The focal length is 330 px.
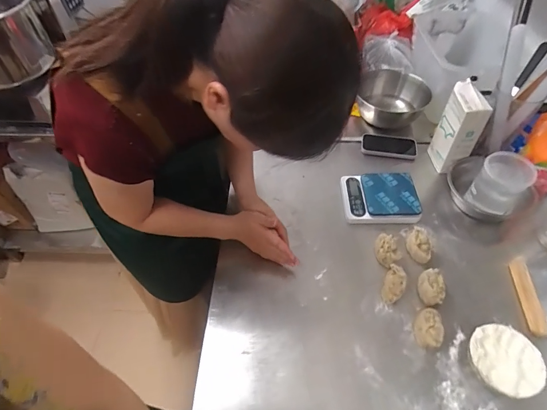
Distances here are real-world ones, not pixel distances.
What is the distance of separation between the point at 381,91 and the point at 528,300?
67.3 centimetres

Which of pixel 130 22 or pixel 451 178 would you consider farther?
pixel 451 178

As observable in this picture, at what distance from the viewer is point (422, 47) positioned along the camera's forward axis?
112.3 centimetres

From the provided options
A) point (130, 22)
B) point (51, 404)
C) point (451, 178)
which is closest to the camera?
point (51, 404)

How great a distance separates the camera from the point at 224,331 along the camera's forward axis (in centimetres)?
63.5

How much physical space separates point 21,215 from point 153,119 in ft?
4.730

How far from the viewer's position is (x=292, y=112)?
1.143 ft

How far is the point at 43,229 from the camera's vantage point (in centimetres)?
155.5

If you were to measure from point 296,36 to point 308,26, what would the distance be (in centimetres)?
1.6

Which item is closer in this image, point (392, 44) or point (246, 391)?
point (246, 391)

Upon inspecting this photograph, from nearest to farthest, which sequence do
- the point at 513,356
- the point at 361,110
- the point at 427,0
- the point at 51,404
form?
the point at 51,404 → the point at 513,356 → the point at 361,110 → the point at 427,0

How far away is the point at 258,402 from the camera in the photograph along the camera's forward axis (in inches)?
22.15

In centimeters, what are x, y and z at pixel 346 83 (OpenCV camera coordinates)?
(7.6, -12.6, 34.8)

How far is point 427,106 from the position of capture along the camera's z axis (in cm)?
92.4

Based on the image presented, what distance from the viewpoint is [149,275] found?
2.955 feet

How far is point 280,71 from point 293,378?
49.9 cm

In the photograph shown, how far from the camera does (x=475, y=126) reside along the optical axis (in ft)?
2.501

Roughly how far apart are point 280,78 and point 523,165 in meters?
0.658

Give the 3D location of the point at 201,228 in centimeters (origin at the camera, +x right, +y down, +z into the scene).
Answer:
(-14.8, 4.8, 68.8)

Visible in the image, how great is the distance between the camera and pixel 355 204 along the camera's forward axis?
78.9 cm

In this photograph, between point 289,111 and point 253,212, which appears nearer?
point 289,111

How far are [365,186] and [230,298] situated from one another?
0.410 metres

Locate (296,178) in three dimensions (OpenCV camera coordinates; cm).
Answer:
(5.9, -6.8, 86.5)
